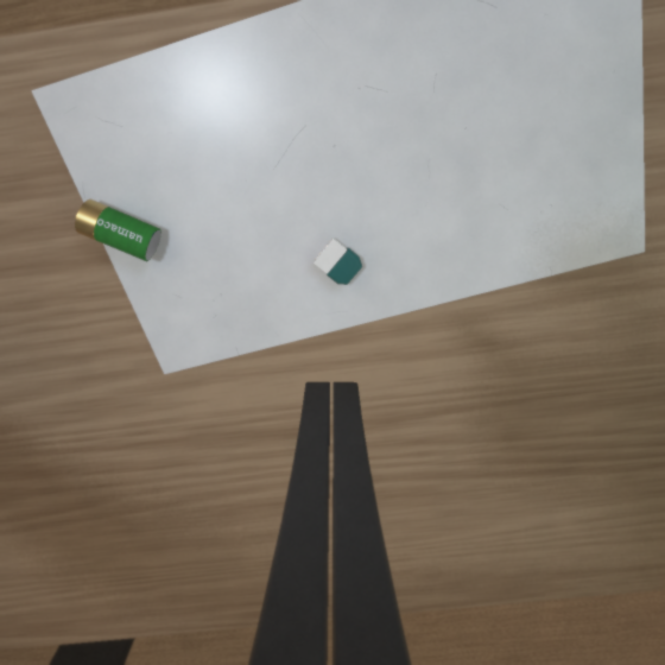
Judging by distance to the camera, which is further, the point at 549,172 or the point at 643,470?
the point at 643,470

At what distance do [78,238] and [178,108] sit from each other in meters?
0.124

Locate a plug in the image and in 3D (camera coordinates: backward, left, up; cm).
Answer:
(339, 263), at (-33.3, -0.5, 5.1)

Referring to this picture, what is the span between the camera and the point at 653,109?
307 mm

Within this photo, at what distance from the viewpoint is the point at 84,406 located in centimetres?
39.7

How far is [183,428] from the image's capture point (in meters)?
0.405

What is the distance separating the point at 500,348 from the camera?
0.375 m

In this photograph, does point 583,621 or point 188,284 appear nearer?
point 188,284

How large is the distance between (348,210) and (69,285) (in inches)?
8.90

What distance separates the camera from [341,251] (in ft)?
1.088

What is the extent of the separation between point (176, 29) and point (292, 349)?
9.29 inches

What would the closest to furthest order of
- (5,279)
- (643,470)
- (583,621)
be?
(5,279) → (643,470) → (583,621)

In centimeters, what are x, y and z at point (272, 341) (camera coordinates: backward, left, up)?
(-37.0, 4.9, -0.7)

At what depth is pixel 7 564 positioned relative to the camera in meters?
0.469

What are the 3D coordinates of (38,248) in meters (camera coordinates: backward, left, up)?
(-0.344, 0.224, 0.064)

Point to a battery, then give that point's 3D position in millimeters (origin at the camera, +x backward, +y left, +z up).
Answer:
[118, 229], at (-311, 148, 71)

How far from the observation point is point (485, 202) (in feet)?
1.077

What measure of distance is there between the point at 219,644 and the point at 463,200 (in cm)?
197.6

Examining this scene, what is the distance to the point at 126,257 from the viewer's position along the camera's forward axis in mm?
344
